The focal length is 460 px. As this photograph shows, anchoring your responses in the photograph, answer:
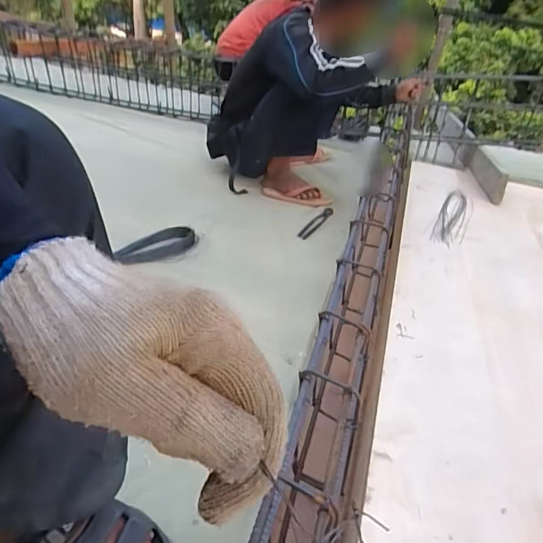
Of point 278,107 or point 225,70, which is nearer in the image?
point 278,107

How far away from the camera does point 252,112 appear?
155.7 centimetres

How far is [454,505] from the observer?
64.8 centimetres

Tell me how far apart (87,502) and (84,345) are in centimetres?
38.1

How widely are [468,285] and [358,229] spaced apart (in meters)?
0.34

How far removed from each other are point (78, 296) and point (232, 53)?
262.8 cm

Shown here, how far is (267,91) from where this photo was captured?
58.24 inches

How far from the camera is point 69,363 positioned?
184 millimetres

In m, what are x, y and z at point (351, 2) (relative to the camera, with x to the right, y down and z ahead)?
(0.305, -1.023, 1.701)

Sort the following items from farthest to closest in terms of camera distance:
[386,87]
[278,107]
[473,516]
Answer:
1. [386,87]
2. [278,107]
3. [473,516]

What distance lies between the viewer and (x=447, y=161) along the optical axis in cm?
225.1

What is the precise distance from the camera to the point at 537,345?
3.247 feet

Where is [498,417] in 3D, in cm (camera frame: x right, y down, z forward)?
(40.8, 26.0, 80.0)

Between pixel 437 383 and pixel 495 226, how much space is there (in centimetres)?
91.8

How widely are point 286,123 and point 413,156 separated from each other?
1112mm

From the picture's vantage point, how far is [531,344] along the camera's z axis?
0.99 metres

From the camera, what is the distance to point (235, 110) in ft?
5.39

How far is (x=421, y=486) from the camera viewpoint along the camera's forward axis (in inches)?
26.33

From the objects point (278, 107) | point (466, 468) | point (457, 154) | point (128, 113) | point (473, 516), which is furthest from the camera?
point (128, 113)

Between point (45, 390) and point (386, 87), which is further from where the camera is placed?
point (386, 87)

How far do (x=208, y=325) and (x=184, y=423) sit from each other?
4.0cm

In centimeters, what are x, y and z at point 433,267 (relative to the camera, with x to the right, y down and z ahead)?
(45.3, -1.1, 124.8)

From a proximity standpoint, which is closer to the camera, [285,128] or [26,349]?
[26,349]
